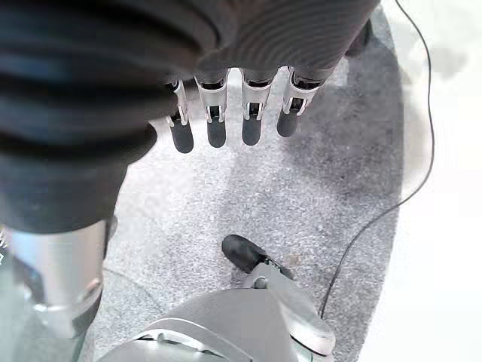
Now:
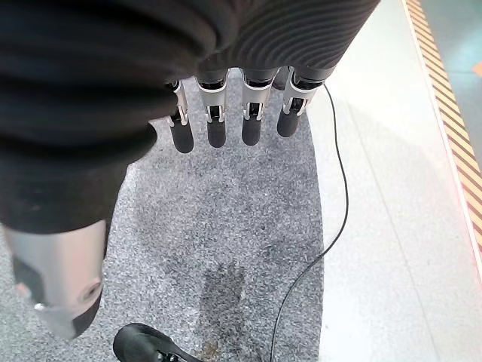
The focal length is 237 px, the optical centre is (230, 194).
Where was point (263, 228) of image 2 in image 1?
[342, 177]
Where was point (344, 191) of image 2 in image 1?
[430, 148]
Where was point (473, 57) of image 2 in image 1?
out of view
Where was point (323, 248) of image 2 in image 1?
[400, 199]
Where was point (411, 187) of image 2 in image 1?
out of view
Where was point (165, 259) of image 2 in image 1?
[258, 194]
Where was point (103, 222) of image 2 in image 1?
on the gripper
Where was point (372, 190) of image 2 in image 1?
[462, 149]
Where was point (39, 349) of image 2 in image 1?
[174, 243]
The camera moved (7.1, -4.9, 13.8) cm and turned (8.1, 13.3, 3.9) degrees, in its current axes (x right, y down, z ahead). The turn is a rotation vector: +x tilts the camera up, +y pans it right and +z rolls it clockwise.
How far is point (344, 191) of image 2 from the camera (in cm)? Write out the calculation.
Same point in image 1: (430, 148)
Lens distortion: small
With the camera's turn undone = (430, 148) rotated by (-8.1, -13.3, -3.9) degrees = (346, 177)
Disparity in y = 177 - 191 = -14 px
Pixels from centre = 177 - 194 = -17 px
Depth = (focal length * move down - pixels from centre * move ahead) / disparity = (237 * (-4.9) - (-17) * 13.8) / (-14) = (-1161.3 - (-234.6)) / (-14) = -926.7 / (-14) = 66.2 cm
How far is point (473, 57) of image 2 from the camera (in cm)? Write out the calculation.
Same point in image 1: out of view, so can't triangulate
Depth ~ 105.6 cm
